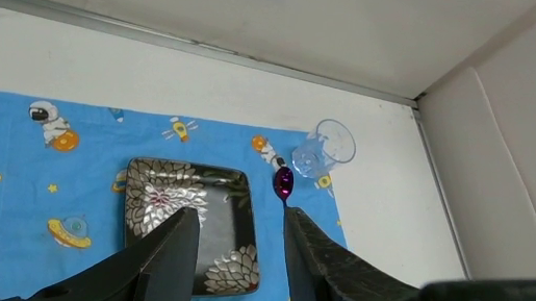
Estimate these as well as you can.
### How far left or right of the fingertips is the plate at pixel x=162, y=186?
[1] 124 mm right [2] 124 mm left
[2]

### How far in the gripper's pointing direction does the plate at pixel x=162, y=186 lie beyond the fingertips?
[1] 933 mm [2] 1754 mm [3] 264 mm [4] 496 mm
[3]

